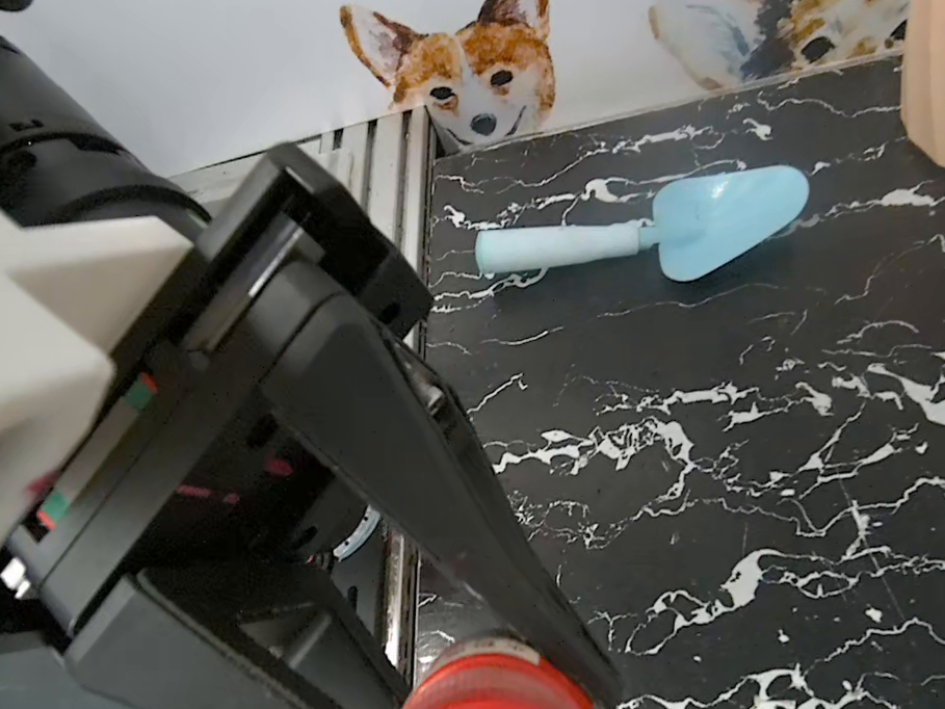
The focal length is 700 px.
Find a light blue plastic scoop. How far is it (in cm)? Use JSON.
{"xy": [715, 210], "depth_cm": 42.0}
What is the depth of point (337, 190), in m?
0.122
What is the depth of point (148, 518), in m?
0.112
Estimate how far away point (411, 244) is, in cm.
49.1
